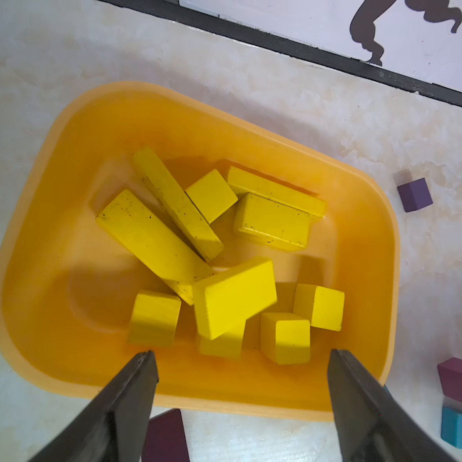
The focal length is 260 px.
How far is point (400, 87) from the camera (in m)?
0.37
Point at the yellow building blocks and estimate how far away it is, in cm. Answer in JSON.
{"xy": [233, 299], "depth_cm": 16.4}
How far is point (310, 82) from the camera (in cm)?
28.8
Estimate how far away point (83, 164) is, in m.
0.17
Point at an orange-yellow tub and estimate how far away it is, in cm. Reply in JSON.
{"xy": [35, 248], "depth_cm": 13.8}
